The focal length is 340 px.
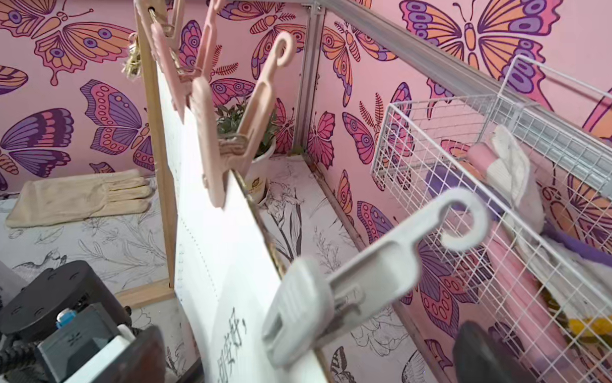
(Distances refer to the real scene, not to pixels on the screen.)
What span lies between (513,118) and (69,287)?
16.47 inches

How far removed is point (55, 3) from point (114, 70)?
0.142 m

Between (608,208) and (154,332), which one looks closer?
(154,332)

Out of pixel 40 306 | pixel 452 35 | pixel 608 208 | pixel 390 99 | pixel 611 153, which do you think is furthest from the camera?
pixel 390 99

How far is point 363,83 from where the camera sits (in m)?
0.668

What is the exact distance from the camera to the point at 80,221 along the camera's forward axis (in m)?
0.686

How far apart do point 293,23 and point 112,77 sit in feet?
1.354

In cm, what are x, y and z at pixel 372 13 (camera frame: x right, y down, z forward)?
(11.8, -29.6, 57.3)

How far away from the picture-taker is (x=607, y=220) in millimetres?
331

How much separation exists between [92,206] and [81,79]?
0.243 meters

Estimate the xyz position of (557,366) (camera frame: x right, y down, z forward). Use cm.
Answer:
(15.6, 10.0, 22.2)

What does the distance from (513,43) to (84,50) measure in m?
0.738

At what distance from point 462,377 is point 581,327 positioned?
162 millimetres

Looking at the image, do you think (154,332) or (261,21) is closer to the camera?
(154,332)

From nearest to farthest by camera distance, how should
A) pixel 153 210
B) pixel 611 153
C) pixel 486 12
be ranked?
pixel 611 153 → pixel 486 12 → pixel 153 210

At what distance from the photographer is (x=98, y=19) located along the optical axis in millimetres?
626

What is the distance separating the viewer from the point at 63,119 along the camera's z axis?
0.714 m

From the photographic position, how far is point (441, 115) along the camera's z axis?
499mm

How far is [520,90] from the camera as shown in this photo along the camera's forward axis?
384 millimetres

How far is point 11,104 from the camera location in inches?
26.06

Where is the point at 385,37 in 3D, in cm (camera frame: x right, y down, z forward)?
(12.8, -23.2, 52.1)

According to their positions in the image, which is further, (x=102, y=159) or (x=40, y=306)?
(x=102, y=159)

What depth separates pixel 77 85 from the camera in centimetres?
68.3
